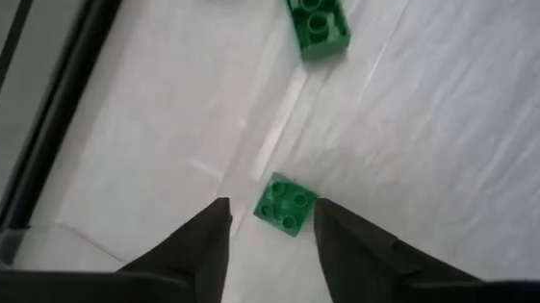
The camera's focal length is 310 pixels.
**Planning a pinch grasp on the small green block: how wide is it?**
Best guess: 3 cm.

**Range to the small green block?**
Maybe 21 cm.

